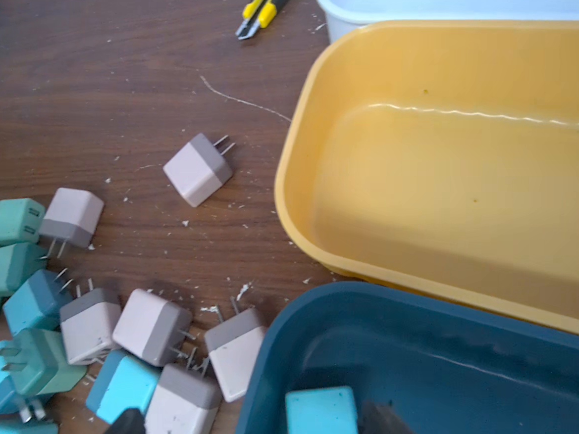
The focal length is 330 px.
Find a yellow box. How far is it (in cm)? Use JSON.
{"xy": [293, 144], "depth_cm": 22.6}
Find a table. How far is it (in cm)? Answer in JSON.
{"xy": [113, 68], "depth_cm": 43.3}
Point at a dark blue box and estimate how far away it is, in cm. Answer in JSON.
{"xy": [422, 319], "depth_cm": 18.1}
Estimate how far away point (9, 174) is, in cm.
41.3
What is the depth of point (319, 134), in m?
0.266
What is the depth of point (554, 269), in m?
0.212
